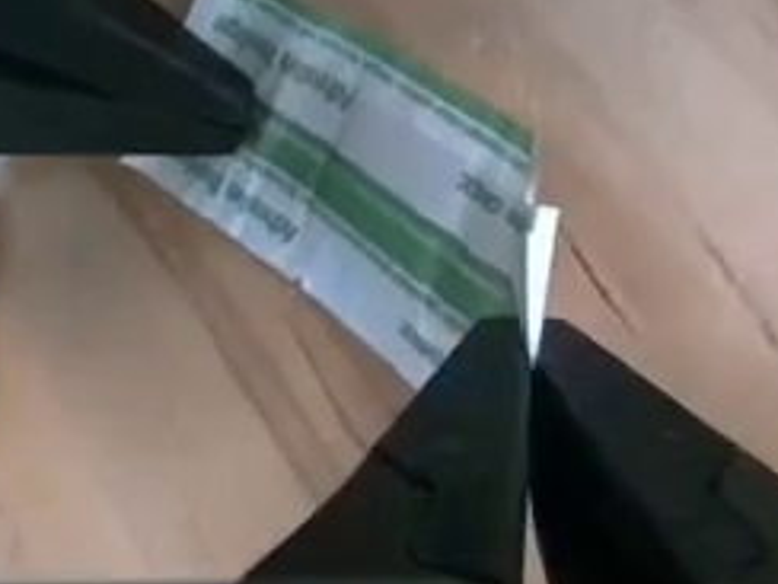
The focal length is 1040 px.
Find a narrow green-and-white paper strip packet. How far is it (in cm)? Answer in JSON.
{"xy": [371, 193], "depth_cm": 13.2}
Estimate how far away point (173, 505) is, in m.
0.14
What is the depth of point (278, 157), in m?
0.14
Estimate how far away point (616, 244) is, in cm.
11.8
